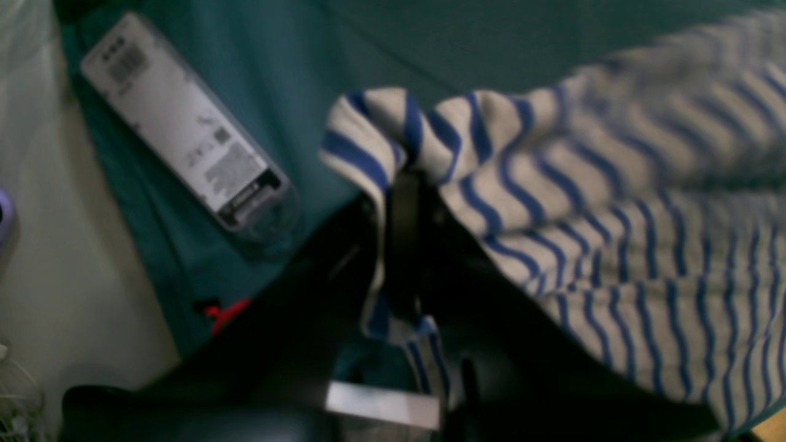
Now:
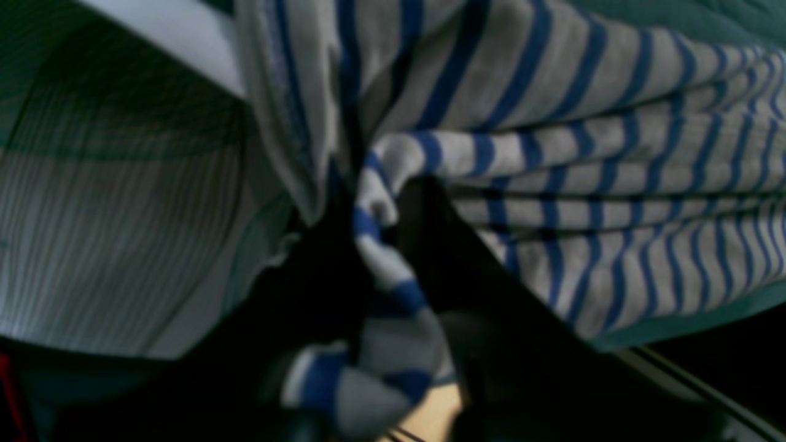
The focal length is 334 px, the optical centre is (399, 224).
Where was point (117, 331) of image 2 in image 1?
out of view
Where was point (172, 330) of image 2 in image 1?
out of view
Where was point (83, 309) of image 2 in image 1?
out of view
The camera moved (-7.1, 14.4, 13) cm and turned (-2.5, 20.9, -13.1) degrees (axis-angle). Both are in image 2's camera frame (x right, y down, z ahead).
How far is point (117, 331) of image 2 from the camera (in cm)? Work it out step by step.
Match in image 1: out of view, so can't triangulate
Depth ~ 10.3 cm
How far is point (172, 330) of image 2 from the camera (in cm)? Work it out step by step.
Match in image 1: out of view, so can't triangulate
Depth ~ 10.9 cm
